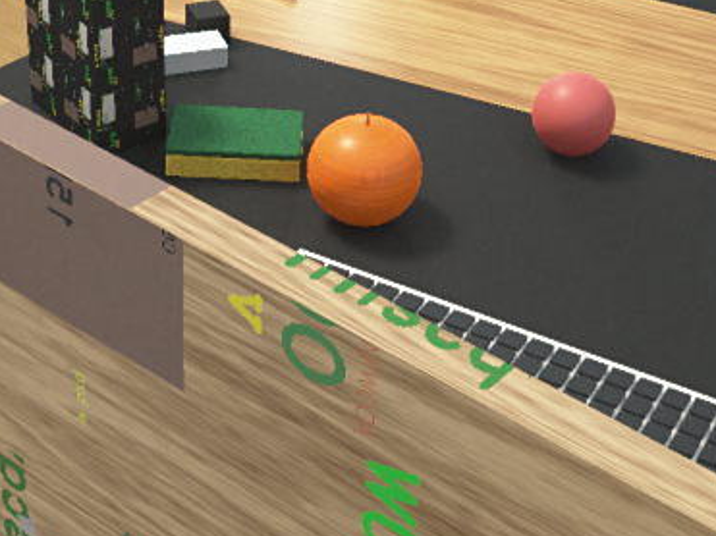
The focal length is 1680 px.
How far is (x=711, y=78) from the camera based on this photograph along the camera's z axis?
1420 mm

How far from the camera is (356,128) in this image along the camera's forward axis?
118.2 centimetres

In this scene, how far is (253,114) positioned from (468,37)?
10.14 inches

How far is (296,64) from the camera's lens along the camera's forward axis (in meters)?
1.399

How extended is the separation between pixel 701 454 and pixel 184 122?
0.480 meters

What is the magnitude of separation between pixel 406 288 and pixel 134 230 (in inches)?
23.04

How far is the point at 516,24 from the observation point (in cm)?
147.9

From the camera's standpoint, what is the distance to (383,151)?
1.171 metres

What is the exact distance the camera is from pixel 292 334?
1.747ft

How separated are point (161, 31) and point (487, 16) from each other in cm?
36.2

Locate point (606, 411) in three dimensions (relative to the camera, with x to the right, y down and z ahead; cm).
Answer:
(15.5, 9.0, 104.0)

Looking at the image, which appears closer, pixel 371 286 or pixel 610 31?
pixel 371 286

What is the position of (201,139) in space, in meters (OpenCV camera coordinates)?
(-0.116, -0.095, 1.251)

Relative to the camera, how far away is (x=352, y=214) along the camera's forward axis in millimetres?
1184

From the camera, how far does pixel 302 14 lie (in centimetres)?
147.0
